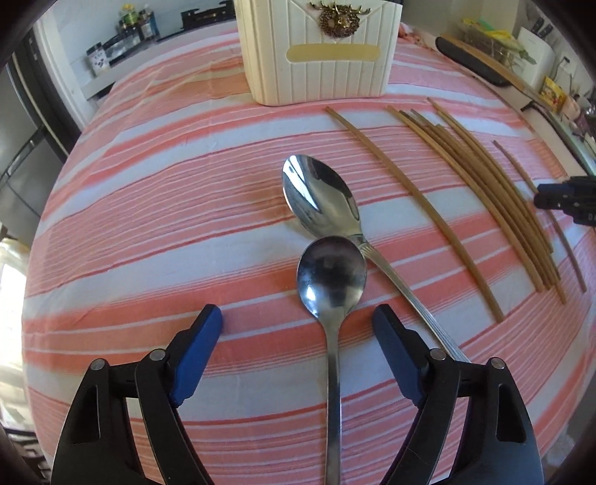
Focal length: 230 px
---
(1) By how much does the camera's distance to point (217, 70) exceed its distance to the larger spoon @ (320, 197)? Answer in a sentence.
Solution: My estimate is 5.3 inches.
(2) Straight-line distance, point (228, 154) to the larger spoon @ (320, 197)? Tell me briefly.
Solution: Close to 3.7 inches.
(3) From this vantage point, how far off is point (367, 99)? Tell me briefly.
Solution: Around 8.3 inches.
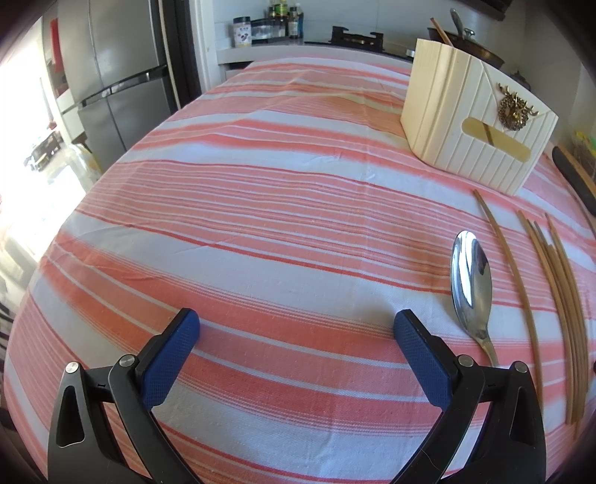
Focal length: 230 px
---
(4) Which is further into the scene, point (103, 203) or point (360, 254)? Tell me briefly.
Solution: point (103, 203)
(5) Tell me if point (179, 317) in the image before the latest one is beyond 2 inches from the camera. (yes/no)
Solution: yes
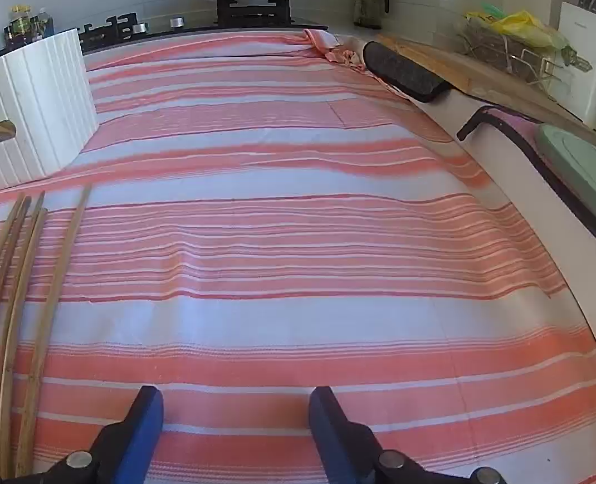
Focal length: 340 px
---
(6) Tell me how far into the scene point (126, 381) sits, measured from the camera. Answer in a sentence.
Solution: It's 4.5 inches away.
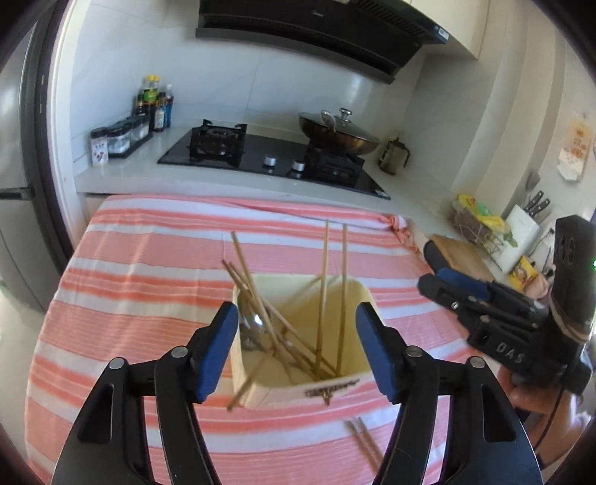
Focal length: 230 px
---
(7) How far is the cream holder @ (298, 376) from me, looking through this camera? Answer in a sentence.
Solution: That's 10.9 inches.
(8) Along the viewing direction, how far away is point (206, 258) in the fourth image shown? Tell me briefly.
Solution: 15.7 inches from the camera.
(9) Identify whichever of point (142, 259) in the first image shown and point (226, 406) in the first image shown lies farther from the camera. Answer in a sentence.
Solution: Point (142, 259) in the first image shown is deeper.
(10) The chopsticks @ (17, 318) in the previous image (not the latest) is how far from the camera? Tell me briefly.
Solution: 5.0 inches.
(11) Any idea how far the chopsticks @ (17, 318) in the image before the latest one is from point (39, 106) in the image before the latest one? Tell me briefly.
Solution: Approximately 7.3 inches.
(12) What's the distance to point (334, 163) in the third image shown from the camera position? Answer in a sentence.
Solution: It's about 9.9 inches away.
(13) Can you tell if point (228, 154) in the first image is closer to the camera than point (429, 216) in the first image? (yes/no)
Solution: no
